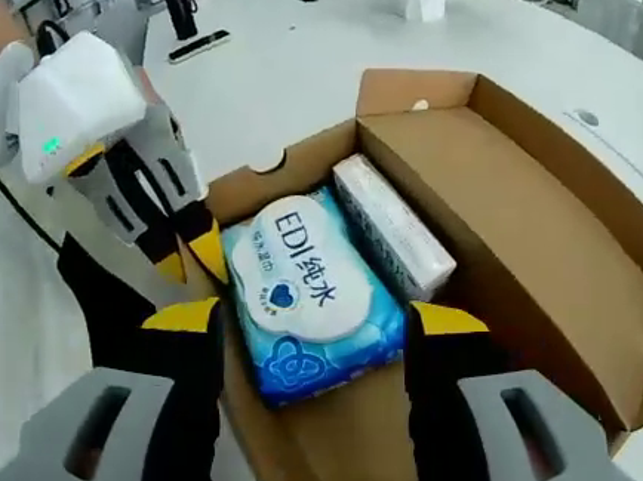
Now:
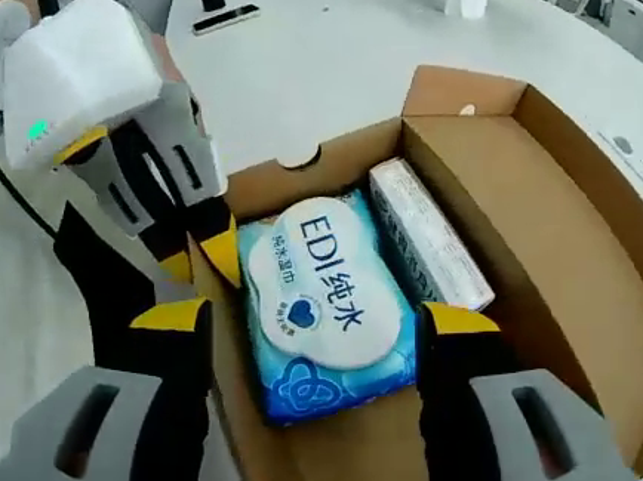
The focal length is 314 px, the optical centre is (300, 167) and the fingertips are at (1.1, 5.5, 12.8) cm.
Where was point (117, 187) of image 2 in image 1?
[114, 198]
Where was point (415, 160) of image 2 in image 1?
[373, 155]
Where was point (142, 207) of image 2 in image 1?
[136, 215]
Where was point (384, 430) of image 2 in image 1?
[374, 406]
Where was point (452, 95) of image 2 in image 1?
[402, 93]
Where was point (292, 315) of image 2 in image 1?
[273, 298]
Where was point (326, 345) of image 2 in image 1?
[306, 321]
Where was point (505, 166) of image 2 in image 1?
[457, 151]
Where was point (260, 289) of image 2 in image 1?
[244, 280]
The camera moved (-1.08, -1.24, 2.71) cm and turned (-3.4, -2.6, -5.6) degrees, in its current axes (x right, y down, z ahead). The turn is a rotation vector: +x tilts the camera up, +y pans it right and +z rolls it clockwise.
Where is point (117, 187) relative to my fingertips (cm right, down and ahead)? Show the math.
Match in image 1: (114, 198)
Lens distortion: large, but it mostly cancels out here
With the camera's turn undone = (114, 198) rotated by (3.4, 2.6, 5.6) degrees = (132, 162)
Shift in y = 162 - 187 = -25 px
Pixels from centre = 162 - 167 = -5 px
Depth = (focal length · move down - pixels from centre · move ahead) / shift = (314 · (-1.24) - (-5) · 2.71) / (-25) = (-389.36 - (-13.55)) / (-25) = -375.81 / (-25) = 15.0 cm
Right of the camera ≈ -9.9 cm
Down from the camera ≈ 1.1 cm
From the fingertips = (right, down, depth) - fingertips = (-9.9, 1.1, 15.0) - (1.1, 5.5, 12.8) = (-11.0, -4.4, 2.2) cm
Is that point where the fingertips would close? no
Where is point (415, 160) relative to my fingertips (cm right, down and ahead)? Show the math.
Match in image 1: (373, 155)
Lens distortion: too large to triangulate
Depth by eye ≈ 20.1 cm
Right of the camera ≈ 7.7 cm
Down from the camera ≈ -0.5 cm
From the fingertips = (right, down, depth) - fingertips = (7.7, -0.5, 20.1) - (1.1, 5.5, 12.8) = (6.6, -6.0, 7.3) cm
Is that point where the fingertips would close? no
